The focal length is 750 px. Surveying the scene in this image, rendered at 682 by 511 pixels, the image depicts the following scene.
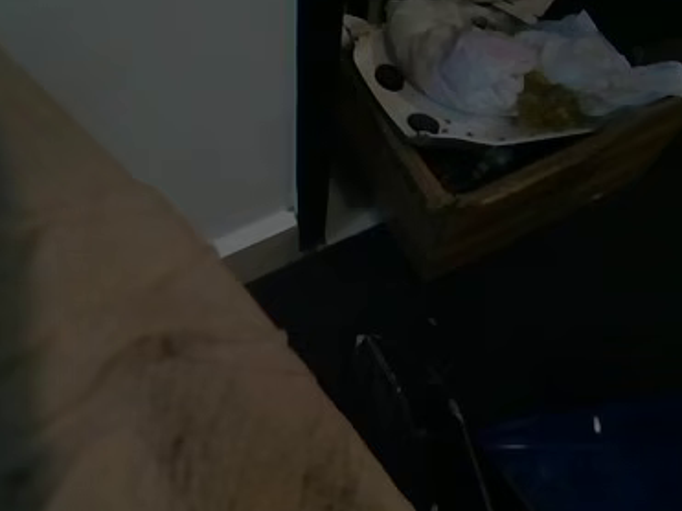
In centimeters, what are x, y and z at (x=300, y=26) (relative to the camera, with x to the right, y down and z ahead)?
(-2.8, -15.4, 51.5)

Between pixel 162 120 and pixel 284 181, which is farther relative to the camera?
pixel 284 181

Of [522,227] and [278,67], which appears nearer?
[278,67]

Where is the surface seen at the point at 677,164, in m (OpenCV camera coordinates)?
(0.381, -0.103, 0.914)

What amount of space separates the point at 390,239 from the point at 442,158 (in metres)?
0.170

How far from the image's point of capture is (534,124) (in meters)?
0.707

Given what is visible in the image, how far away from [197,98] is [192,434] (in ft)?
1.601

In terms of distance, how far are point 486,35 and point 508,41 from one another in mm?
22

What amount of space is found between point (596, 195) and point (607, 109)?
154 mm

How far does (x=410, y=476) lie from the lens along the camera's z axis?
0.073 meters

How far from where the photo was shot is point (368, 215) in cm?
86.6

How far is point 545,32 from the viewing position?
0.733m

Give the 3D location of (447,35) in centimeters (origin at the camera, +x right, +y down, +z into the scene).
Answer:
(9.3, -19.5, 69.6)

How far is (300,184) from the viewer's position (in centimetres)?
70.4

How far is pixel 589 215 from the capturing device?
34.45 inches

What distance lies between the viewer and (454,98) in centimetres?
69.6

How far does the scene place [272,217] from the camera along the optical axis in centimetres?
75.6

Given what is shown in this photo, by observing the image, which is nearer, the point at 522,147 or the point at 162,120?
the point at 162,120

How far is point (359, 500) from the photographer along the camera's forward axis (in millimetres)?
62

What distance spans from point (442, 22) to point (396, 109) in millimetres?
96

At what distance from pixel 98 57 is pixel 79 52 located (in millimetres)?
14
